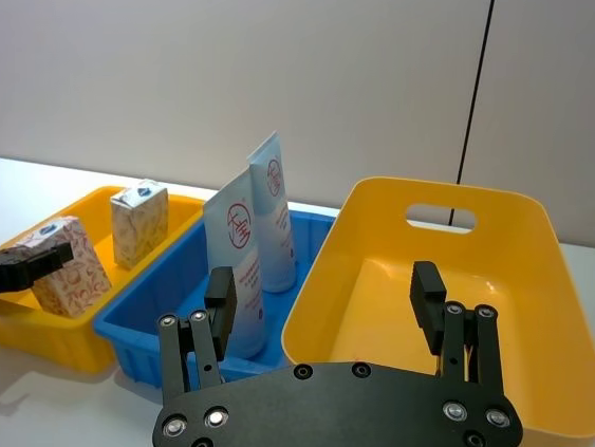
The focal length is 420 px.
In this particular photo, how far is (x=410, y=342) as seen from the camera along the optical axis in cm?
39.0

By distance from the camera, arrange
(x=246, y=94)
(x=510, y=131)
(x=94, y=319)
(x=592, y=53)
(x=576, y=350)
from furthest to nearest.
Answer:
(x=246, y=94) → (x=510, y=131) → (x=592, y=53) → (x=94, y=319) → (x=576, y=350)

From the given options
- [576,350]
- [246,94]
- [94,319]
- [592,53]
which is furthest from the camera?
[246,94]

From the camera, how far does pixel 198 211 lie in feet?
1.605

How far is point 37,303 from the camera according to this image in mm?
446

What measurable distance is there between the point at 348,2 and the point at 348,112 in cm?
13.4

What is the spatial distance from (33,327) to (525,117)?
1.834 ft

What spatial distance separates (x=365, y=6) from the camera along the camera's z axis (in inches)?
19.30

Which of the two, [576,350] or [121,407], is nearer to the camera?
[576,350]

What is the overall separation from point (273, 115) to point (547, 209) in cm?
39.8

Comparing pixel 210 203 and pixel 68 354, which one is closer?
pixel 210 203

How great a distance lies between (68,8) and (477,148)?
61.3 cm

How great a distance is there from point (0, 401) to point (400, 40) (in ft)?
1.792

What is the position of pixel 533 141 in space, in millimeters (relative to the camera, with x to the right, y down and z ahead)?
(291, -102, 504)

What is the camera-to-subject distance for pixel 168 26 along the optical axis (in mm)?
580

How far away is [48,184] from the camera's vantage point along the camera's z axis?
0.709m

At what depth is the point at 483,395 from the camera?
0.360 ft

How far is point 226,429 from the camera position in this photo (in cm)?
10.5

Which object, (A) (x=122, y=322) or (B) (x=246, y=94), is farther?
(B) (x=246, y=94)

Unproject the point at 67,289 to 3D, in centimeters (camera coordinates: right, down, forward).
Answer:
(-21.3, 6.1, 38.7)

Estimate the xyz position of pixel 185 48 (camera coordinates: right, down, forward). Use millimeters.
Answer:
(-157, -247, 588)

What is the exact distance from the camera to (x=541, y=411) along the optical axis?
0.920 feet

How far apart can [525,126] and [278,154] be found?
1.034ft
